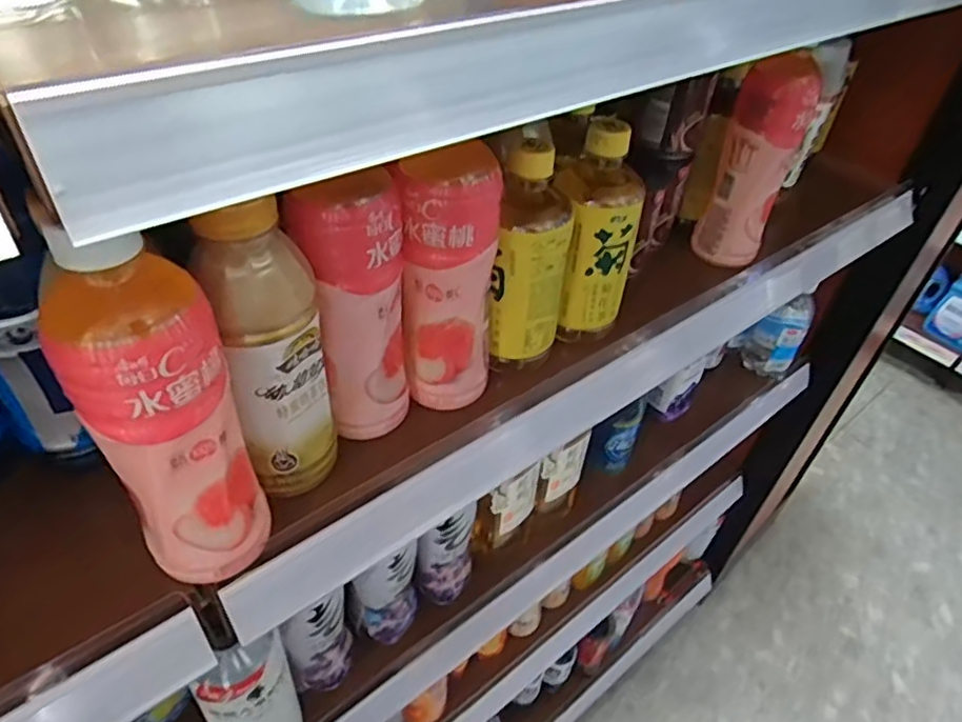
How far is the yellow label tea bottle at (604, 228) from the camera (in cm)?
48.7
